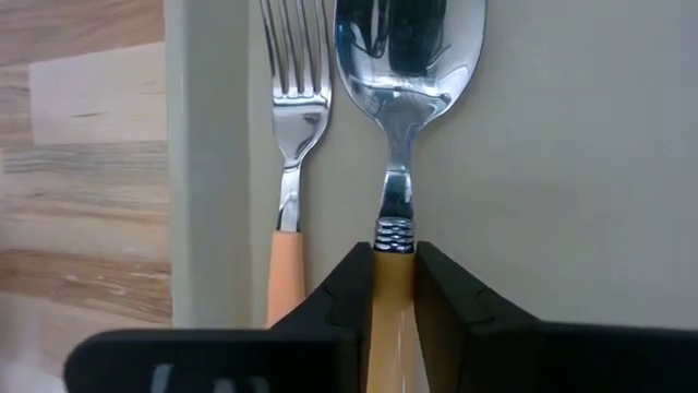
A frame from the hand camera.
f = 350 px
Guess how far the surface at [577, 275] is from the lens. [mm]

90 mm

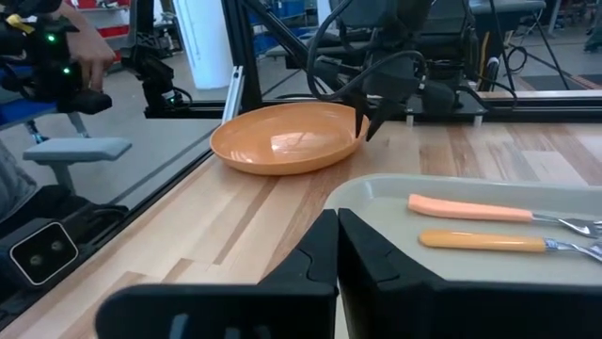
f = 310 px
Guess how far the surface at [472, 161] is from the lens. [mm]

405 mm

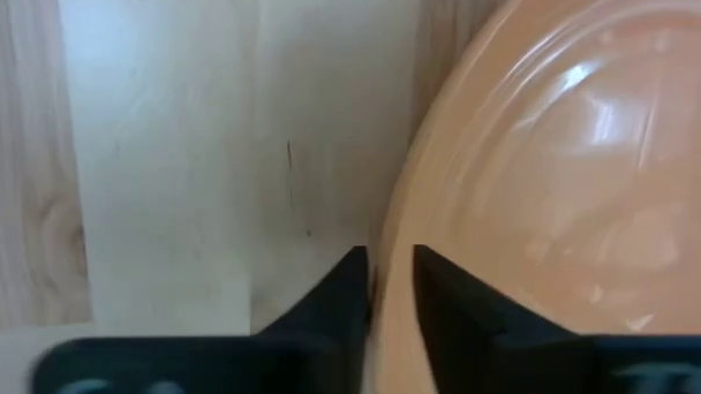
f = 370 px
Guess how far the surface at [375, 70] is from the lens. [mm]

114 mm

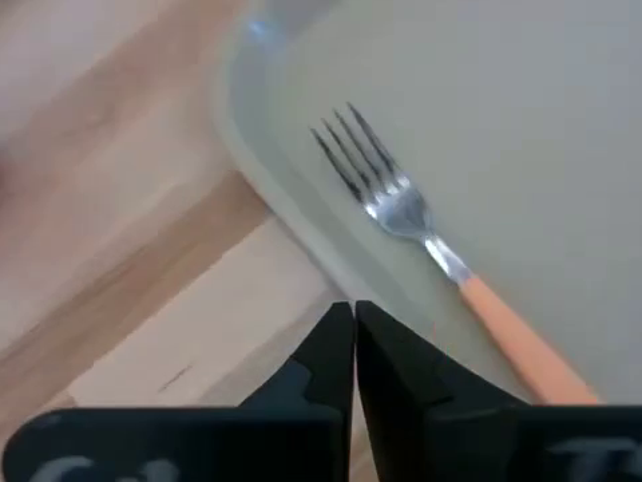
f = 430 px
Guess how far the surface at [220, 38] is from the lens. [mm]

227 mm

